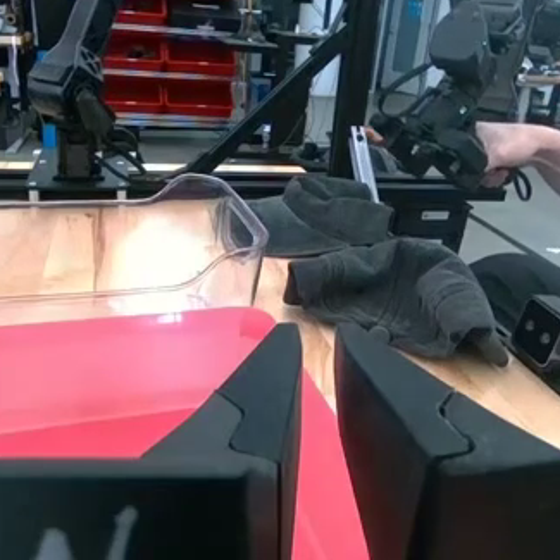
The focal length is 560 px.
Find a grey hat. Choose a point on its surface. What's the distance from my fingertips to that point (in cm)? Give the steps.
Where the fingertips would meet: at (320, 353), depth ≈ 11.0 cm
Grey hat: at (398, 286), depth ≈ 48.5 cm
Forward = object depth - fingertip depth = 48.5 - 11.0 = 37.5 cm
Right of the fingertips ≈ 10.3 cm
Down from the fingertips ≈ 0.8 cm
Straight-line distance = sqrt(forward^2 + right^2 + down^2) = sqrt(37.5^2 + 10.3^2 + 0.8^2) = 38.9 cm
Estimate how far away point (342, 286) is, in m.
0.490
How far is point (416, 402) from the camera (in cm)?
7.2
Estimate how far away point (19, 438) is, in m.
0.315
